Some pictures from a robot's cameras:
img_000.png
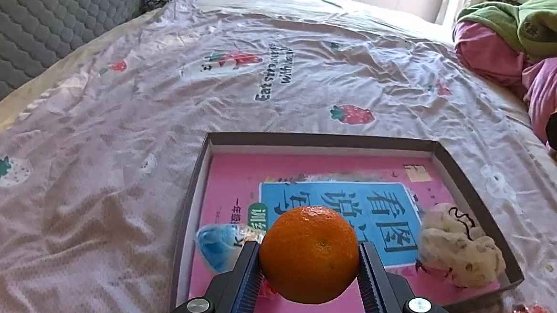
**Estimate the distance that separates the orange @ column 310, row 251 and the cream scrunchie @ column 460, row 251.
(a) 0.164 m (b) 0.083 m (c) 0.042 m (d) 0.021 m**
(a)

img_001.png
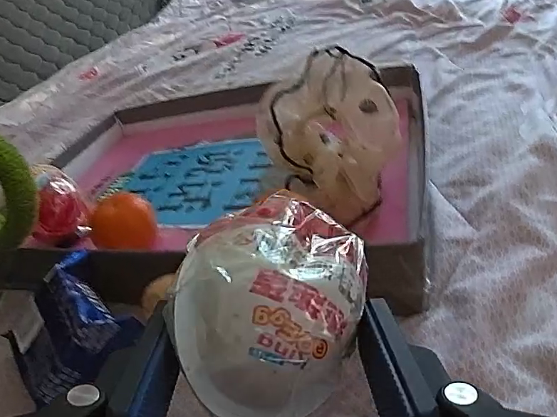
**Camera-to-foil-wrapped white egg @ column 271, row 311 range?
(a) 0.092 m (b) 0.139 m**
(a)

